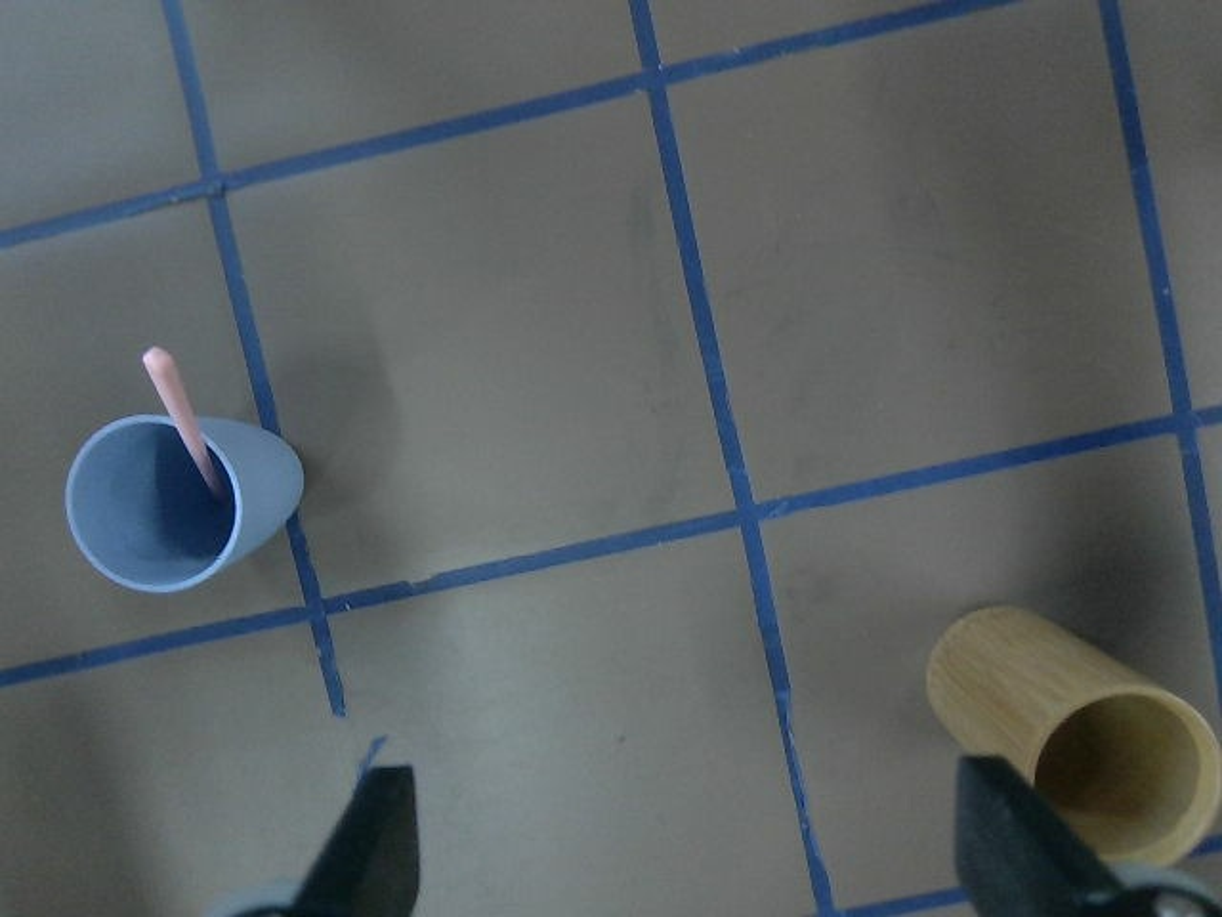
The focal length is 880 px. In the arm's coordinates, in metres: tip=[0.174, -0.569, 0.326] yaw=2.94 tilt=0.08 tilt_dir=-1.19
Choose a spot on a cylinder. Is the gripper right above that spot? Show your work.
Cylinder: at (1121, 755)
Spot straight below the gripper: (666, 548)
Offset right in the image: about 0.205 m
Offset up in the image: about -0.085 m
Image right, in the arm's axes = (cos(yaw), sin(yaw)) = (cos(2.94), sin(2.94)) = (-0.980, 0.200)
Image up, in the arm's axes = (-sin(yaw), cos(yaw)) = (-0.200, -0.980)
Move = offset right * image right + offset up * image up = 0.205 * (-0.980, 0.200) + (-0.085) * (-0.200, -0.980) = (-0.184, 0.124) m
New position = tip + move = (0.174, -0.569) + (-0.184, 0.124) = (-0.010, -0.445) m
Distance to move = sqrt((-0.184)^2 + 0.124^2) = 0.222 m
Lined up (within 0.02 m)? 0.222 >= 0.02, so no
